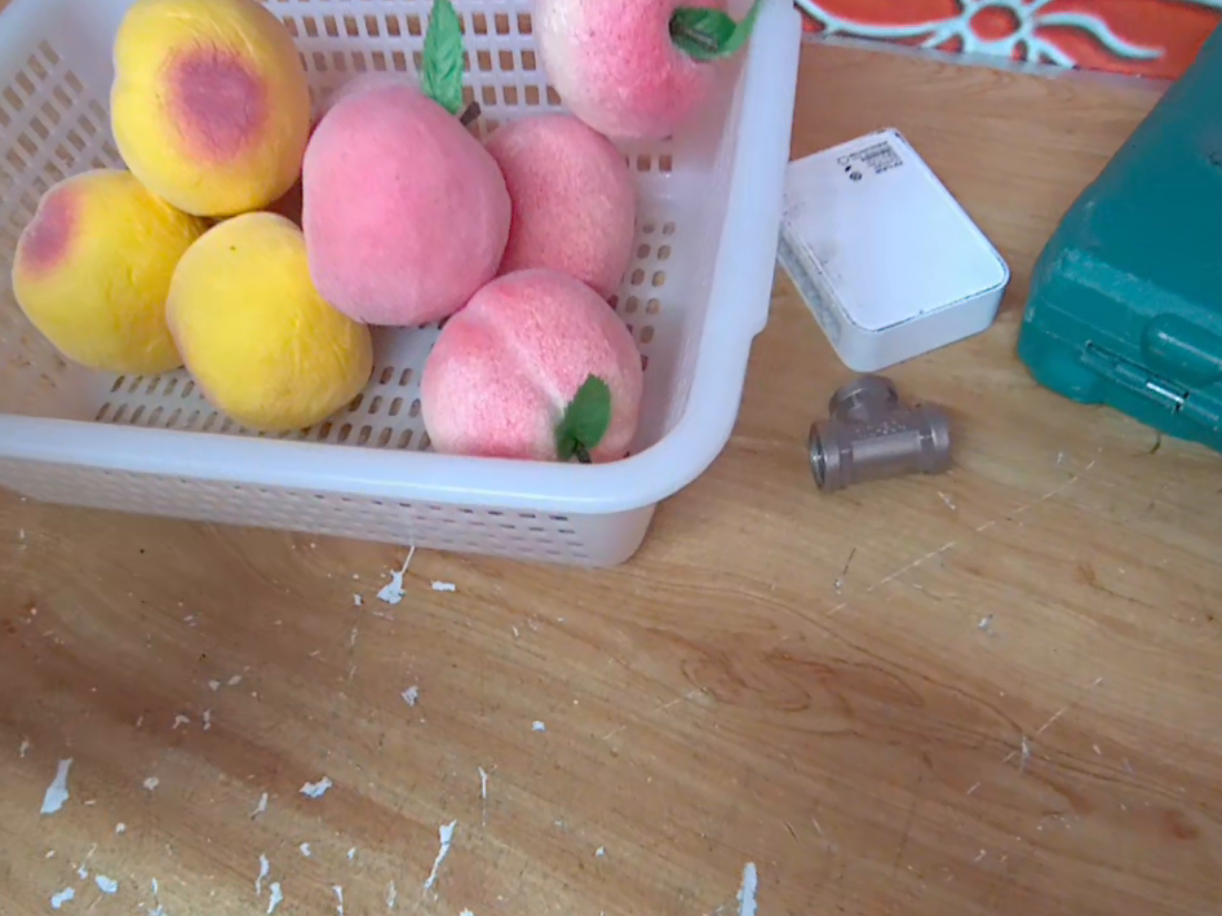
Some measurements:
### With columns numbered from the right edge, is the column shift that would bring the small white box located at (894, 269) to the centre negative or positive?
positive

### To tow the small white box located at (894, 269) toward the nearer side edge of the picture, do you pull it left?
no

